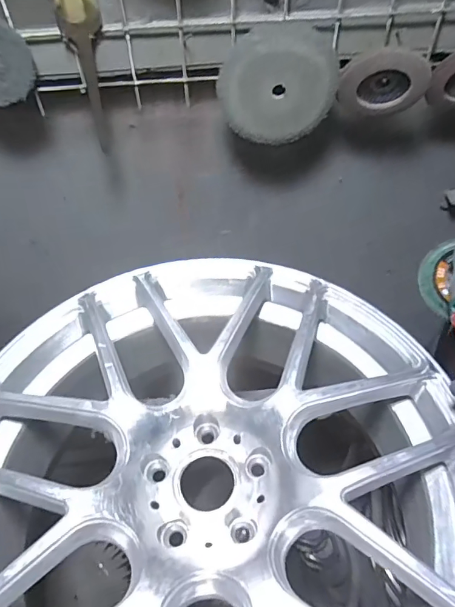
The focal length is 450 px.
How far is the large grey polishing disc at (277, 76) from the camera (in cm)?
49.8
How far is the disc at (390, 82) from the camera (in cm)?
49.9
